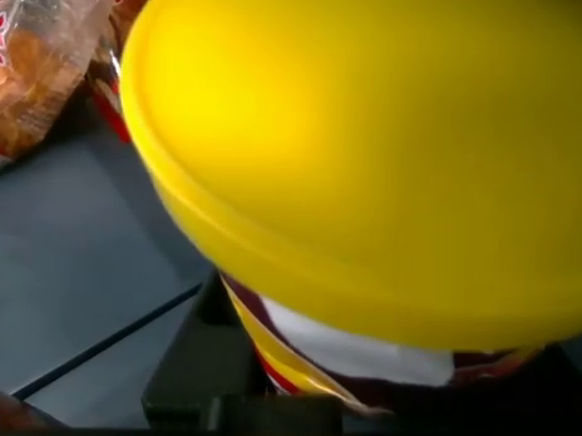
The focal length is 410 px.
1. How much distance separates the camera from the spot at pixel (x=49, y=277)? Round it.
26 centimeters
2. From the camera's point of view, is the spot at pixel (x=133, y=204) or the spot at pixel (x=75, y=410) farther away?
the spot at pixel (x=133, y=204)
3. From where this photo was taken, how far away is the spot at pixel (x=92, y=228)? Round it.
29 centimeters
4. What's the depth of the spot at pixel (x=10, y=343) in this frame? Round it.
23 centimeters
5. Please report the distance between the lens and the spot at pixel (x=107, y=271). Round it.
27 centimeters
